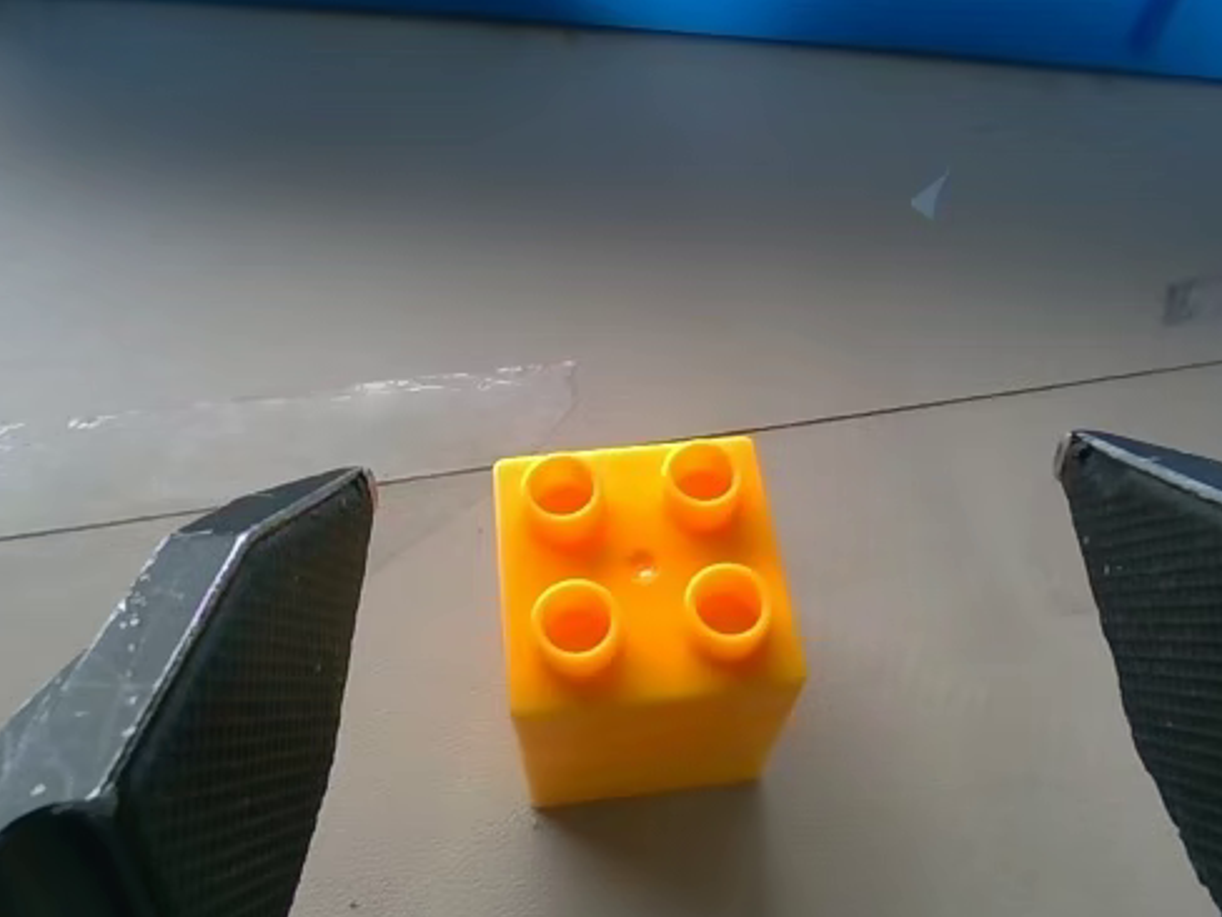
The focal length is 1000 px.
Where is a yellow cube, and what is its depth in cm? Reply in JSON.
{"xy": [644, 617], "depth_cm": 10.3}
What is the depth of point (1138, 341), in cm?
17.4
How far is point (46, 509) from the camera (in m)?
0.15
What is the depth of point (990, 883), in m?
0.12
